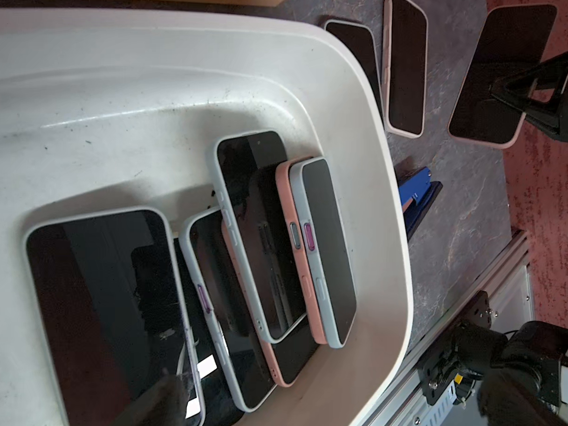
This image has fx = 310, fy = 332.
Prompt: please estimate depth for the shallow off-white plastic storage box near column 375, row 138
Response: 253mm.

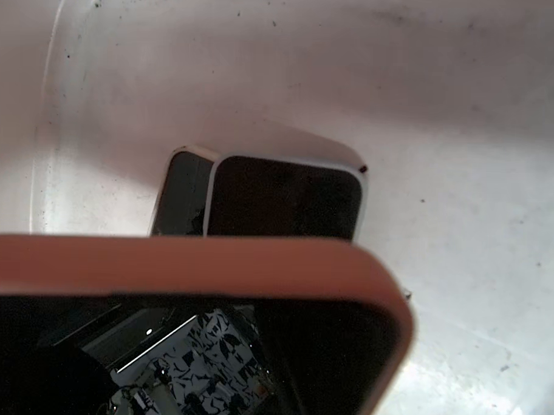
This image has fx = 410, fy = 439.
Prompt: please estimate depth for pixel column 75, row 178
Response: 279mm.

